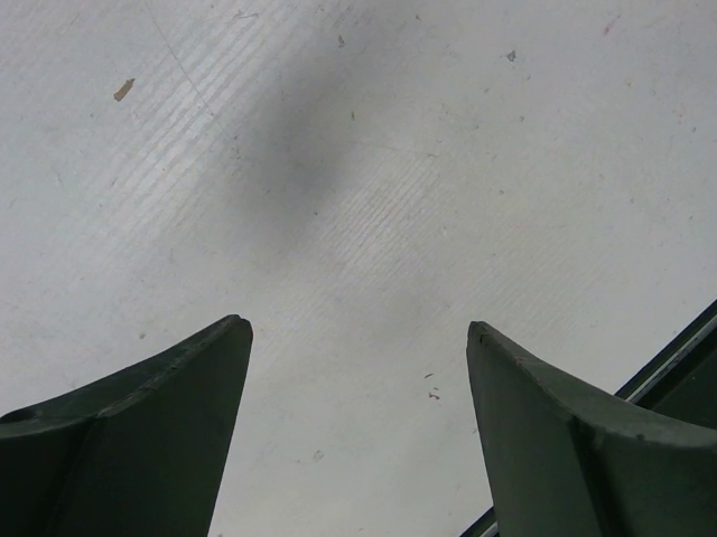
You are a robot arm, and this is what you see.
Say the depth of the spot at 391,226. Use centimetres. No need to be exact.
26 centimetres or so.
Say the depth of the spot at 689,275. Use centimetres. No need to be exact.
31 centimetres or so.
Say the depth of the spot at 491,67. Use centimetres. No need to be exact.
24 centimetres or so.
Say the depth of the spot at 306,446. Use centimetres. No need to be exact.
31 centimetres or so.
Say the depth of the spot at 578,124. Use centimetres. No need to be exact.
26 centimetres or so.
Say the depth of the spot at 375,27. Use centimetres. No need to be exact.
23 centimetres or so.
What's the distance to the spot at 132,389 from the camera position? Use centimetres. No need to be exact.
The camera is 9 centimetres from the spot at 132,389.
